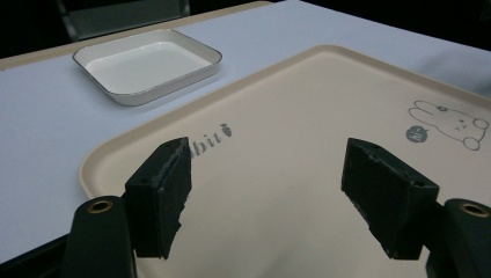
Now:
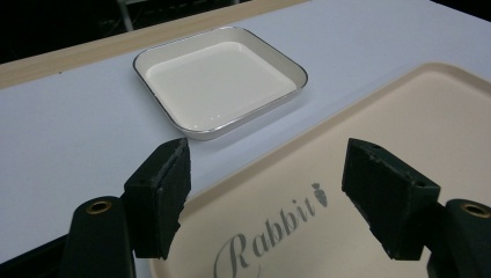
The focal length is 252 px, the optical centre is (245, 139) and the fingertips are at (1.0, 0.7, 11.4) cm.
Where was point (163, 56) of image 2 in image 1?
[102, 52]
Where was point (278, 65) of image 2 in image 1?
[199, 52]
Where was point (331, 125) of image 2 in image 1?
[240, 87]
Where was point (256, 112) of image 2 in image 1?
[179, 81]
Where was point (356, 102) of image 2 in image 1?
[259, 71]
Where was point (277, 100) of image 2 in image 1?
[196, 71]
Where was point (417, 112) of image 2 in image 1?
[310, 78]
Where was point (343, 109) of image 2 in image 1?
[248, 75]
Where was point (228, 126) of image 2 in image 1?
[154, 91]
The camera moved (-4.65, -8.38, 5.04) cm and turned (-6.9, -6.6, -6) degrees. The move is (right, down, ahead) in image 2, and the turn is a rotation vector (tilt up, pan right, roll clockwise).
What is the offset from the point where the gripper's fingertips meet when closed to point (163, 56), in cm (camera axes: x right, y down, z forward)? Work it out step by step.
In image 1: (102, 52)
Lens distortion: small
Without the rotation = (102, 52) rotated by (6.9, 6.6, 6) degrees = (143, 9)
Parallax in y = 9 - 56 = -47 px
Pixels from centre = 9 - 139 = -130 px
Depth = (focal length · move down - pixels from centre · move ahead) / parallax = (252 · (-8.38) - (-130) · 5.04) / (-47) = (-2111.76 - (-655.2)) / (-47) = -1456.56 / (-47) = 31.0 cm
Right of the camera = (x - centre x) · depth / focal length = (163 - 245) · 31.0 / 252 = -10.1 cm
Down from the camera = (y - centre y) · depth / focal length = (56 - 139) · 31.0 / 252 = -10.2 cm
From the fingertips = (right, down, depth) - fingertips = (-10.1, -10.2, 31.0) - (1.0, 0.7, 11.4) = (-11.1, -10.9, 19.6) cm
Between the fingers? no
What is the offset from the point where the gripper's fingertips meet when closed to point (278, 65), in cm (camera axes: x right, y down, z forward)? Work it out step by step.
In image 1: (199, 52)
Lens distortion: small
Without the rotation = (199, 52) rotated by (6.9, 6.6, 6) degrees = (238, 15)
Parallax in y = 15 - 65 = -50 px
Pixels from centre = 15 - 139 = -124 px
Depth = (focal length · move down - pixels from centre · move ahead) / parallax = (252 · (-8.38) - (-124) · 5.04) / (-50) = (-2111.76 - (-624.96)) / (-50) = -1486.8 / (-50) = 29.7 cm
Right of the camera = (x - centre x) · depth / focal length = (278 - 245) · 29.7 / 252 = 3.9 cm
Down from the camera = (y - centre y) · depth / focal length = (65 - 139) · 29.7 / 252 = -8.7 cm
From the fingertips = (right, down, depth) - fingertips = (3.9, -8.7, 29.7) - (1.0, 0.7, 11.4) = (2.9, -9.4, 18.3) cm
Between the fingers? no
